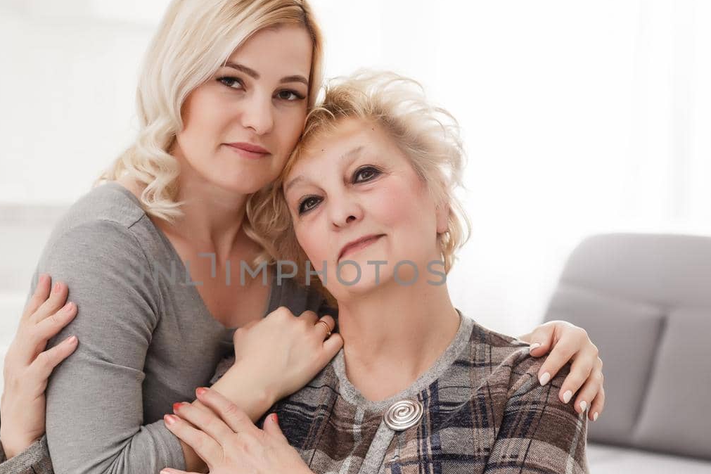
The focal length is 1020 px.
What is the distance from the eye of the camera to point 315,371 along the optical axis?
1405 mm

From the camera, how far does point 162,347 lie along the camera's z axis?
4.61 ft

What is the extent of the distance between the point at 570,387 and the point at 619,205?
244cm

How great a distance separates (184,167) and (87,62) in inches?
84.7

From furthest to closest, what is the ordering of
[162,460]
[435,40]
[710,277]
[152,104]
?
[435,40] > [710,277] > [152,104] > [162,460]

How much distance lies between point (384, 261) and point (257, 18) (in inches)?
14.9

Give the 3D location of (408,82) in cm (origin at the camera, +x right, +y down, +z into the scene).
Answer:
(7, -21, 143)

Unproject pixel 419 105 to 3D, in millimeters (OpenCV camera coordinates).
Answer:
(87, -180, 1412)

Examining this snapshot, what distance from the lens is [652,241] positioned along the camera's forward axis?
3.27 meters

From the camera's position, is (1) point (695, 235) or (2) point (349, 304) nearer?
(2) point (349, 304)

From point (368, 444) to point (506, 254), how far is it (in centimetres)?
265

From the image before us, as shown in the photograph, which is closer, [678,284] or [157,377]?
[157,377]

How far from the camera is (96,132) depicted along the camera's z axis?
3.55m

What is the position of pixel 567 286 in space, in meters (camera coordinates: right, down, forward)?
(0.68, 0.16, 3.33)

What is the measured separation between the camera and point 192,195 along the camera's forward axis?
1.53 m

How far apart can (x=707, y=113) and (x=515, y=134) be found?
2.31ft

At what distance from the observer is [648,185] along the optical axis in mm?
3533

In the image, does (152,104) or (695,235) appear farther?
(695,235)

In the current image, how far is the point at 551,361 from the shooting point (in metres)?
1.29

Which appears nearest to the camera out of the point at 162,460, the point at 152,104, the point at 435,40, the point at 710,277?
the point at 162,460

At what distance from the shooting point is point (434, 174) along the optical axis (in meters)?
1.40

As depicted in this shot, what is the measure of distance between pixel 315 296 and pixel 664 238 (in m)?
1.90

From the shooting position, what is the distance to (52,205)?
11.0 ft
